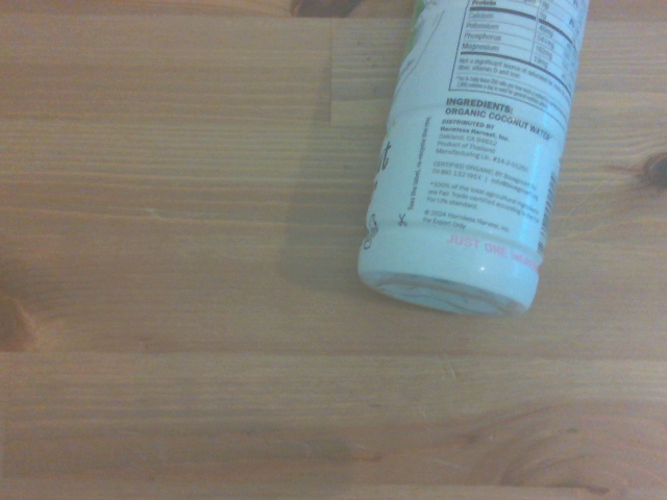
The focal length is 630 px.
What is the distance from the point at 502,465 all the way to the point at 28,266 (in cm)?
21.6

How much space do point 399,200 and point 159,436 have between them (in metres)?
0.138

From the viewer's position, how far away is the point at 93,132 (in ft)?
0.908

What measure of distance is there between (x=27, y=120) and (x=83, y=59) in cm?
3.7

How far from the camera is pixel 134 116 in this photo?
0.911 feet

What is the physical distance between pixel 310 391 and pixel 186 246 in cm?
8.2

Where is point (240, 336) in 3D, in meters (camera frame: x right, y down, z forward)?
(-0.039, 0.037, 0.260)

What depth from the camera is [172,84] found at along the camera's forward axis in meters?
0.280

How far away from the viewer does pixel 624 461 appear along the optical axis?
9.74 inches

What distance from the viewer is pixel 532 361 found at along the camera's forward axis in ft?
0.839

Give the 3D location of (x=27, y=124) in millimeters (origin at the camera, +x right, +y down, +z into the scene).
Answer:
(-138, -57, 278)

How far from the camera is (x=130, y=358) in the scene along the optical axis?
0.851 feet

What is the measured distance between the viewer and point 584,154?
270 millimetres

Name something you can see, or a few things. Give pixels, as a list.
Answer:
- water bottle (471, 157)

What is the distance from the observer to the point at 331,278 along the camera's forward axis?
0.264 metres
